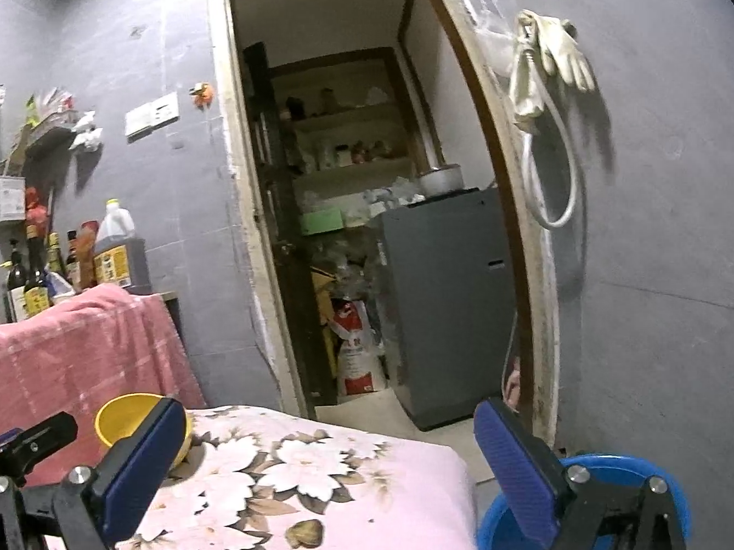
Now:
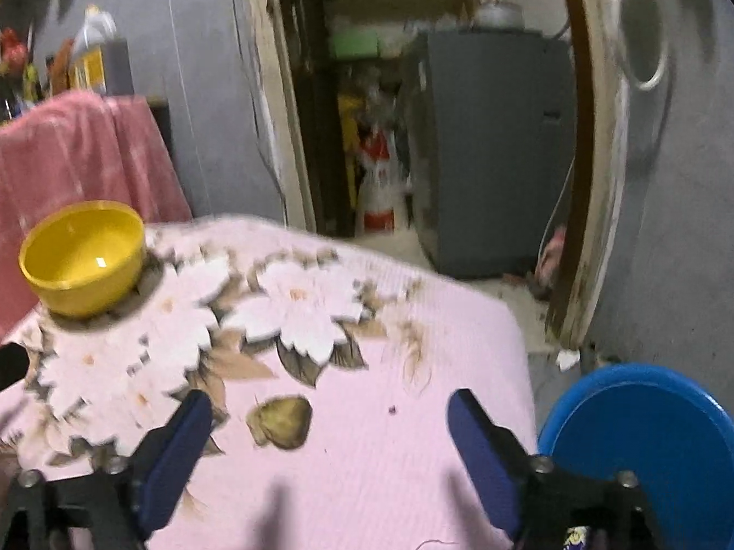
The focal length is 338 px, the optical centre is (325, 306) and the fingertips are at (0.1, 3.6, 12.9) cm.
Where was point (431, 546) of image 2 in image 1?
out of view
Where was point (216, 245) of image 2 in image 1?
[243, 431]
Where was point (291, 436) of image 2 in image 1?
[314, 540]
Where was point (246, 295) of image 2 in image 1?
[271, 465]
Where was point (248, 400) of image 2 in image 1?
[283, 525]
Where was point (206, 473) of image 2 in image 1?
out of view
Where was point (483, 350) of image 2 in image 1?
[430, 481]
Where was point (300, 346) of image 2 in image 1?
[311, 492]
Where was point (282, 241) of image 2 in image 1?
[288, 427]
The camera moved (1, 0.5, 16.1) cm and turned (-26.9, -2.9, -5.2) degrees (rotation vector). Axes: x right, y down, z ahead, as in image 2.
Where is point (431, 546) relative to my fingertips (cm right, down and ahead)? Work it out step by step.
Match in image 1: out of view, so can't triangulate
Estimated depth ≈ 12.5 cm
Right of the camera ≈ 5.0 cm
Down from the camera ≈ 11.4 cm
Offset = (right, down, depth) - fingertips = (5.0, 11.4, 12.5) - (0.1, 3.6, 12.9) = (4.9, 7.8, -0.4) cm
Between the fingers? no
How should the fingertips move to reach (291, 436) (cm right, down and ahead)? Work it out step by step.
Match in image 1: (314, 540)
Lens distortion: too large to triangulate
Estimated depth ≈ 18.5 cm
Right of the camera ≈ -2.0 cm
Down from the camera ≈ 7.5 cm
Offset = (right, down, depth) - fingertips = (-2.0, 7.5, 18.5) - (0.1, 3.6, 12.9) = (-2.1, 3.9, 5.6) cm
Between the fingers? no
